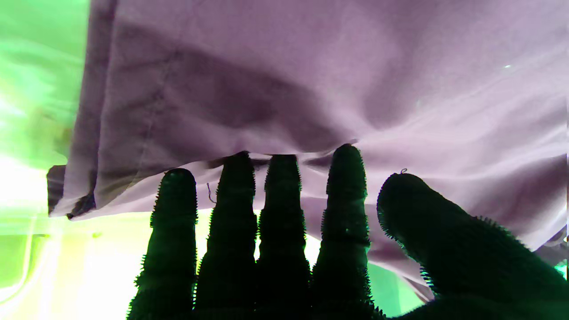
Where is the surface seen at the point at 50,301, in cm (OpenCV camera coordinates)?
(-37.5, 22.5, 38.8)

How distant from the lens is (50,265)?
403 mm

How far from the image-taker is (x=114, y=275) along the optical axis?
1.480 feet

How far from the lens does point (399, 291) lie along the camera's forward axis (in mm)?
906

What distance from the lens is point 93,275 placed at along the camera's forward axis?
0.434 m

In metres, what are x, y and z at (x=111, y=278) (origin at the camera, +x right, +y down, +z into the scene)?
(-0.314, 0.214, 0.448)

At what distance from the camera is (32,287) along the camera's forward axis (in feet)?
1.244

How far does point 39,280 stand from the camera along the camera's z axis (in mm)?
389

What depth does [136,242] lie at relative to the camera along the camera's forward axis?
488 millimetres

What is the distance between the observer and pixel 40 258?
1.302ft

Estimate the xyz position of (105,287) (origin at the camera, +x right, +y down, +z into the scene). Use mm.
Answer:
(-319, 226, 438)

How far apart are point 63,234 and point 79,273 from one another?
0.245 ft

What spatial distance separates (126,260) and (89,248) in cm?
6.7

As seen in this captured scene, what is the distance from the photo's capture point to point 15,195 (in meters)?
0.187
